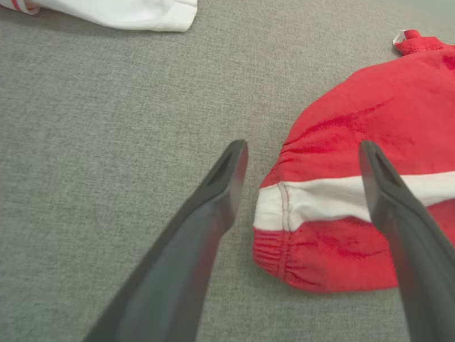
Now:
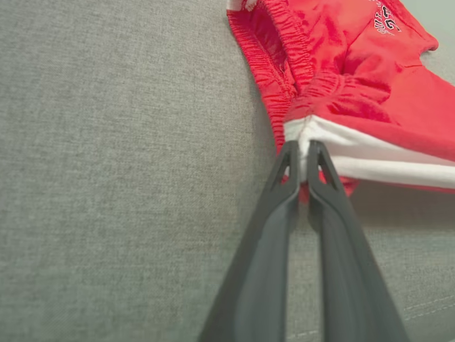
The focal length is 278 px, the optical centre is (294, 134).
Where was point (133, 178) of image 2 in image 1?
hidden
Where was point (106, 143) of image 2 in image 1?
[257, 170]
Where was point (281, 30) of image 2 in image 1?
hidden
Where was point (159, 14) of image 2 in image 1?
[280, 58]
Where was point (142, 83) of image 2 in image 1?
[276, 120]
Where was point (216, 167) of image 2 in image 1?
hidden
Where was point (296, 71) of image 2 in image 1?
hidden
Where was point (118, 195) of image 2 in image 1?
hidden
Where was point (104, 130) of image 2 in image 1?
[255, 160]
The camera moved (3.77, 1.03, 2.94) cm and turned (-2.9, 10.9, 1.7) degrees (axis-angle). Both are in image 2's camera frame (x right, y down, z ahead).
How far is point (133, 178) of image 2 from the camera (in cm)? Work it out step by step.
Match in image 1: hidden, so can't triangulate
Depth ≈ 13.1 cm
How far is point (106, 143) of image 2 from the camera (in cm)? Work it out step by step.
Match in image 1: (257, 170)
Lens distortion: small
Without the rotation = (257, 170) rotated by (2.9, -10.9, -1.7) degrees = (202, 159)
Parallax in x = 202 - 106 = 96 px
Pixels from centre = 202 - 294 = -92 px
Depth = (focal length × move right - pixels from centre × move ahead) / parallax = (278 × 3.77 - (-92) × 2.94) / 96 = (1048.06 - (-270.48)) / 96 = 1318.54 / 96 = 13.7 cm
